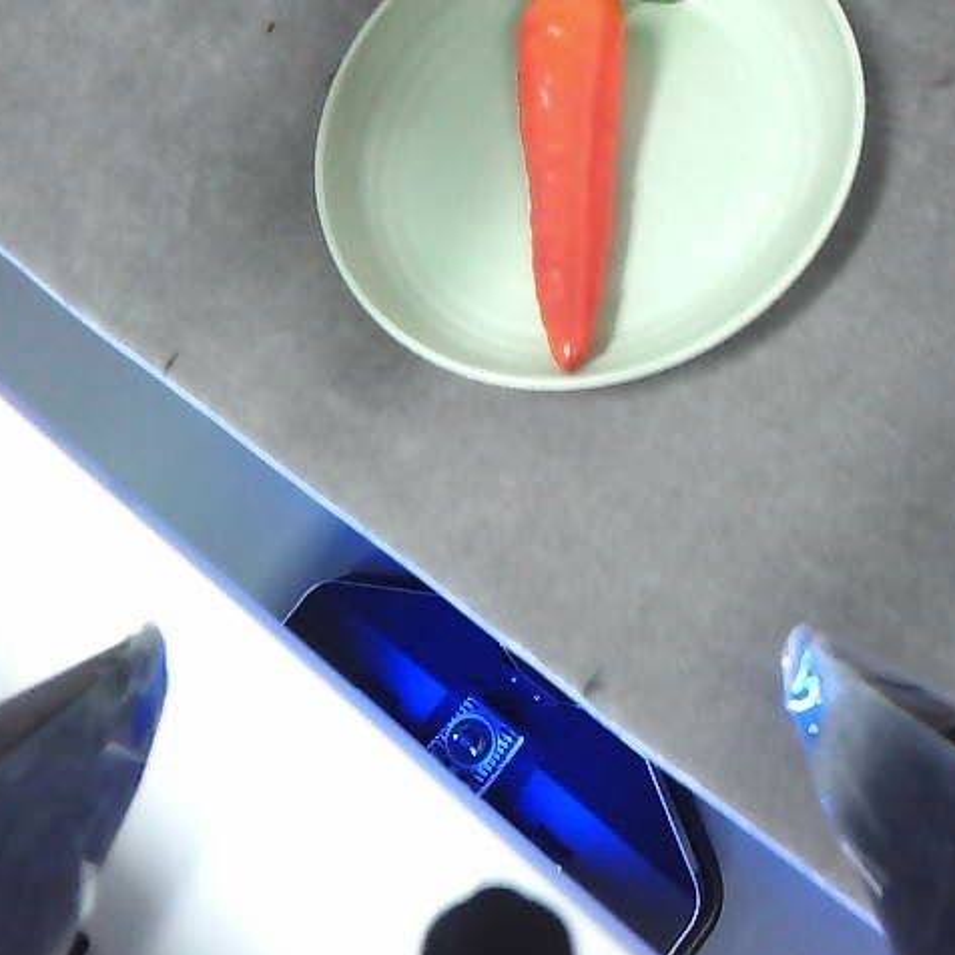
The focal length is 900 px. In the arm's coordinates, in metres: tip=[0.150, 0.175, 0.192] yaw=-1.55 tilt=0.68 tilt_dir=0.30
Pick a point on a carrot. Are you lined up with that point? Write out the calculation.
Carrot: pixel (568, 39)
Spot straight below the gripper: (598, 702)
Offset right in the picture ~ -0.001 m
Offset up in the picture ~ 0.233 m
Picture right, in the arm's axes = (cos(yaw), sin(yaw)) = (cos(-1.55), sin(-1.55)) = (0.021, -1.000)
Picture up, in the arm's axes = (-sin(yaw), cos(yaw)) = (1.000, 0.021)
Move = offset right * picture right + offset up * picture up = -0.001 * (0.021, -1.000) + 0.233 * (1.000, 0.021) = (0.233, 0.006) m
New position = tip + move = (0.150, 0.175) + (0.233, 0.006) = (0.383, 0.181) m
Length of the move = sqrt(0.233**2 + 0.006**2) = 0.233 m
Lined up (within 0.02 m)? 0.233 >= 0.02, so no
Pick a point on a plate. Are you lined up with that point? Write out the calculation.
Plate: pixel (741, 135)
Spot straight below the gripper: (598, 702)
Offset right in the picture ~ 0.059 m
Offset up in the picture ~ 0.204 m
Picture right, in the arm's axes = (cos(yaw), sin(yaw)) = (cos(-1.55), sin(-1.55)) = (0.021, -1.000)
Picture up, in the arm's axes = (-sin(yaw), cos(yaw)) = (1.000, 0.021)
Move = offset right * picture right + offset up * picture up = 0.059 * (0.021, -1.000) + 0.204 * (1.000, 0.021) = (0.205, -0.055) m
New position = tip + move = (0.150, 0.175) + (0.205, -0.055) = (0.355, 0.120) m
Length of the move = sqrt(0.205**2 + (-0.055)**2) = 0.212 m
Lined up (within 0.02 m)? 0.212 >= 0.02, so no
